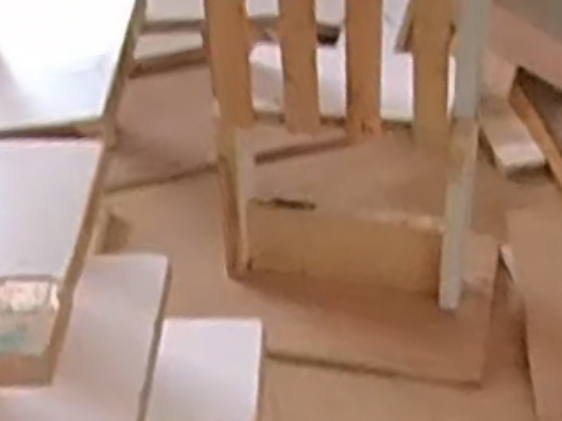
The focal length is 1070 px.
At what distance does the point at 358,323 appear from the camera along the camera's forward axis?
0.988 m

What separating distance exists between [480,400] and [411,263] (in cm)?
14.8

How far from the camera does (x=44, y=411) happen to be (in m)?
0.572

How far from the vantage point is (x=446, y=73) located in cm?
78.0

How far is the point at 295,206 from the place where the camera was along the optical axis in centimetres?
97.1

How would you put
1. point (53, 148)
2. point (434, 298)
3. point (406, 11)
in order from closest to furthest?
point (53, 148), point (406, 11), point (434, 298)

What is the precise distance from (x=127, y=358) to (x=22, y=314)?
7.01 inches

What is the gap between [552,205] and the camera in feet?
3.418

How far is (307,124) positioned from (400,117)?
0.245 ft

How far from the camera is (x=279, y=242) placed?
98.5cm

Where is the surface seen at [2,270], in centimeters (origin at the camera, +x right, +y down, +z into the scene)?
(-11.6, 2.5, 45.6)

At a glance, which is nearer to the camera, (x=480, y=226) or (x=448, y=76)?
(x=448, y=76)

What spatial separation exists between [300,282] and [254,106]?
0.722ft

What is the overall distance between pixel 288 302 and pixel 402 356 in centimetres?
11.8

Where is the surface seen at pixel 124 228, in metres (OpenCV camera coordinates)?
(-0.156, 0.017, 1.078)

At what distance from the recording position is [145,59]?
1.058 metres

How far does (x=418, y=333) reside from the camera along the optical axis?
0.973 metres

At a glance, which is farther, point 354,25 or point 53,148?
point 354,25

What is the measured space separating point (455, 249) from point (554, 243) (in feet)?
0.469

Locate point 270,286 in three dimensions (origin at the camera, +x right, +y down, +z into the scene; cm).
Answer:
(-1.0, 7.1, 100.0)

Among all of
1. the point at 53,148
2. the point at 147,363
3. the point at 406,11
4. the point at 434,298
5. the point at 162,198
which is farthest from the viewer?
the point at 162,198

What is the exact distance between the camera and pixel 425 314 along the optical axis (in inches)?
38.26
